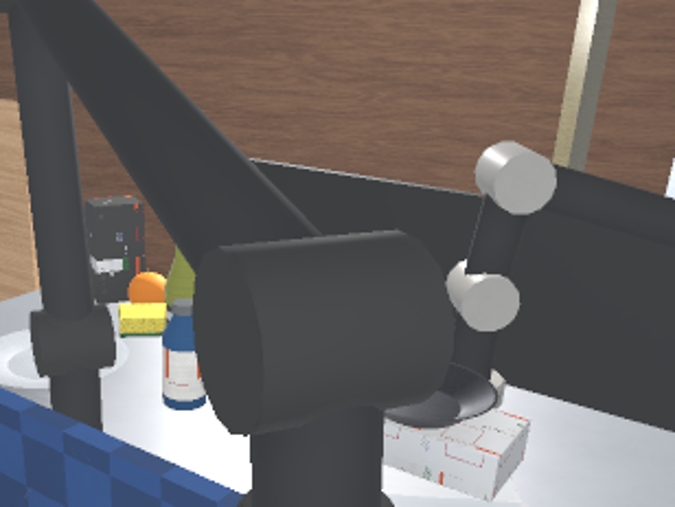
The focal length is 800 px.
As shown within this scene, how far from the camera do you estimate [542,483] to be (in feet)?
2.992

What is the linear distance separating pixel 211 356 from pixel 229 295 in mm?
32

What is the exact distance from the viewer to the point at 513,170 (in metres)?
0.981

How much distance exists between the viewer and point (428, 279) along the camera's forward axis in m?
0.270

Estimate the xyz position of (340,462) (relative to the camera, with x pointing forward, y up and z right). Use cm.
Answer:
(26.7, -7.1, 0.1)

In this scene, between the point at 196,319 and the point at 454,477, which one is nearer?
the point at 196,319

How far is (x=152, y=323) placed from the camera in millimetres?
1226

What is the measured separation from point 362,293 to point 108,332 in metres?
0.521

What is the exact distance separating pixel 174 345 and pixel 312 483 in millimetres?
741

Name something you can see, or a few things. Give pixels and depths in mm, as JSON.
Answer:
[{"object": "box", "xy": [115, 244], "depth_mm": 1338}, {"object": "bottle", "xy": [180, 361], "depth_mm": 986}, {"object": "sponge", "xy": [141, 319], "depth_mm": 1220}]

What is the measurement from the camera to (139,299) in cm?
130.1

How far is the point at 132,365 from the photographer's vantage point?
112.6 cm

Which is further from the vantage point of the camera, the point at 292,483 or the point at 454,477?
the point at 454,477

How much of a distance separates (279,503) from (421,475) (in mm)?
498

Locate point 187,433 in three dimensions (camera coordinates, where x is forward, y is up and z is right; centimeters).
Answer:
(95.1, -22.1, -18.4)

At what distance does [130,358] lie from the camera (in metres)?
1.147

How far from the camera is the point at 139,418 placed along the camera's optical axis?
97.8 cm
